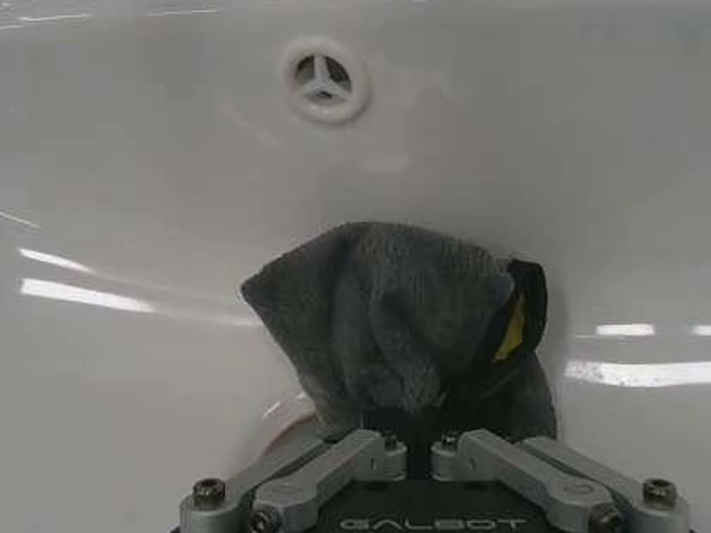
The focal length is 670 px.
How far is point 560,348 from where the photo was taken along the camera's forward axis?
0.712 feet

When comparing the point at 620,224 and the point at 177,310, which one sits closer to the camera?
the point at 620,224

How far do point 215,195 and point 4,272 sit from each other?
0.386ft

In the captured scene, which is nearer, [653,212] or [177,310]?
[653,212]

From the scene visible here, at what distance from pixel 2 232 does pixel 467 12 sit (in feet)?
0.702

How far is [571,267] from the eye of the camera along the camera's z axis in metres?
0.206

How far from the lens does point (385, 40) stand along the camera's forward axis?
0.617ft

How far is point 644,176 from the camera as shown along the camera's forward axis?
0.184m

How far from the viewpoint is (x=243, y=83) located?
210mm

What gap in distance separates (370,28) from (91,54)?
98mm

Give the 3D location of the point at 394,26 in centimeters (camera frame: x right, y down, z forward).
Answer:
(1.1, -6.7, 18.5)

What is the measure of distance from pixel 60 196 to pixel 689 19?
22.4cm

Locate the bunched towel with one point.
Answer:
(394, 324)

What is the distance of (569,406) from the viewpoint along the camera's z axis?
0.211 metres

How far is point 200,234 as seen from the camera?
25.2 centimetres

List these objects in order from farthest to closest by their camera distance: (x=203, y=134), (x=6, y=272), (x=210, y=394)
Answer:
1. (x=6, y=272)
2. (x=210, y=394)
3. (x=203, y=134)

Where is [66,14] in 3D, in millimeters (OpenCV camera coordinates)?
(-95, -82, 220)

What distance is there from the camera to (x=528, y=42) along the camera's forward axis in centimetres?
17.6
